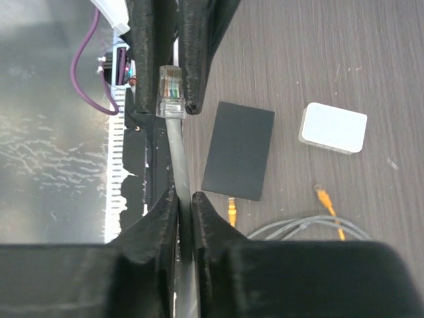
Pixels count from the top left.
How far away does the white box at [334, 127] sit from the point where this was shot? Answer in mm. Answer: 493 millimeters
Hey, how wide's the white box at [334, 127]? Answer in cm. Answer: 7.6 centimeters
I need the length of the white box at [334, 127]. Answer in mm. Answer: 109 millimeters
